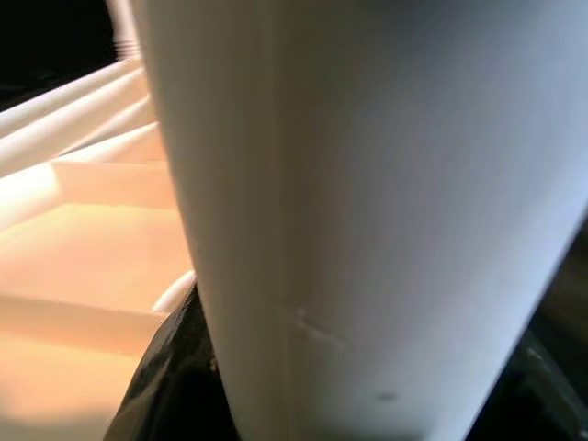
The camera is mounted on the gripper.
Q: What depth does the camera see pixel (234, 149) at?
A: The camera sees pixel (234, 149) at a depth of 4.6 cm.
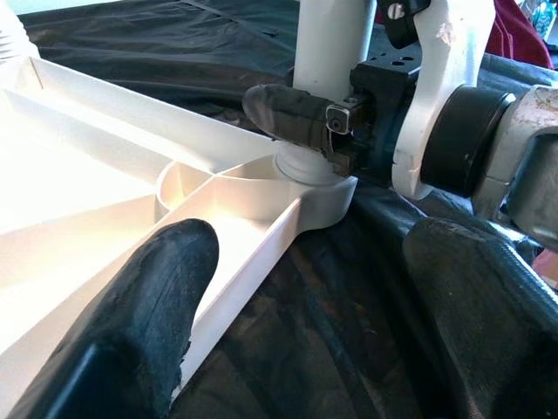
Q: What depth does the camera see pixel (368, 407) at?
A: The camera sees pixel (368, 407) at a depth of 14.9 cm.
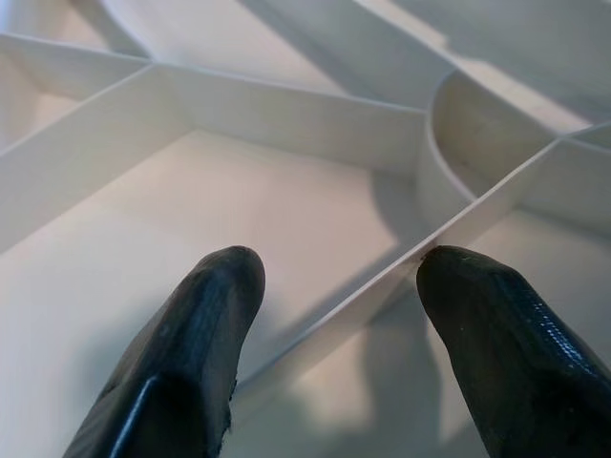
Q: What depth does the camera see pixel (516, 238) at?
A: The camera sees pixel (516, 238) at a depth of 12.0 cm.
